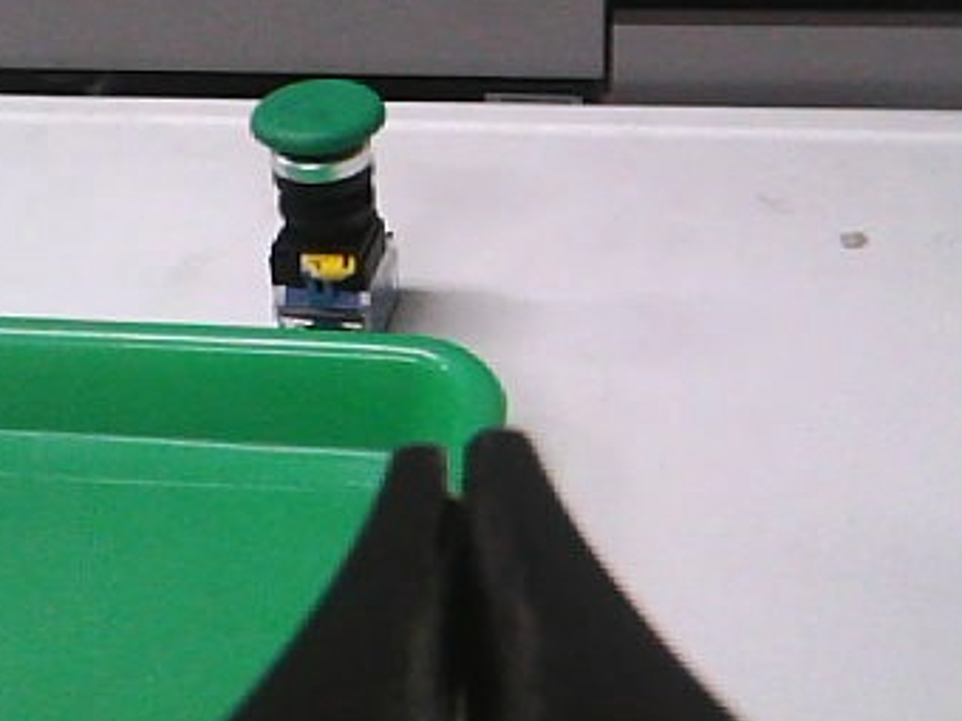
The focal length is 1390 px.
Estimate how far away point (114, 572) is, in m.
0.346
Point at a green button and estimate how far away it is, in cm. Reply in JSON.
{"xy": [315, 120], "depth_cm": 38.7}
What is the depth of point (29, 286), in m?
0.462
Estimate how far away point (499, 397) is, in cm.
36.0
